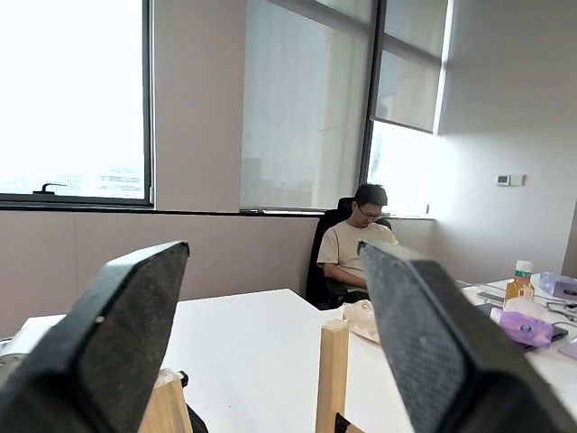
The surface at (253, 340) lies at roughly 66 cm from the camera.
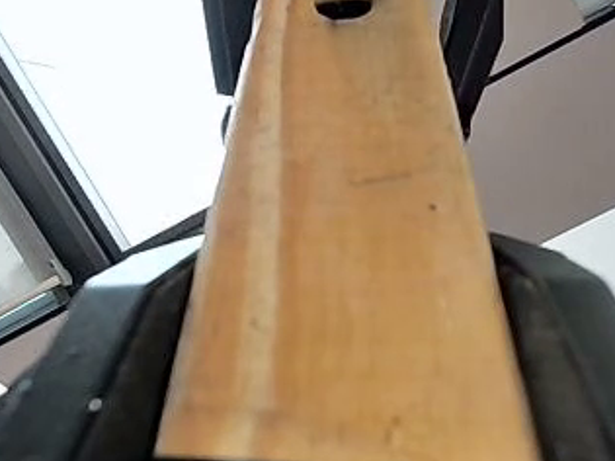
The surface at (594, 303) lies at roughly 7 cm from the camera.
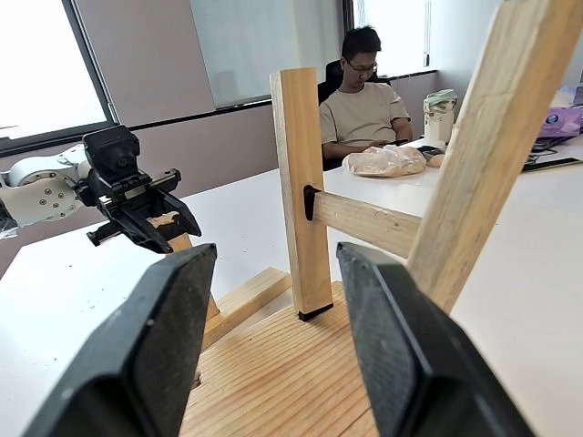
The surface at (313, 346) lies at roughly 23 cm from the camera.
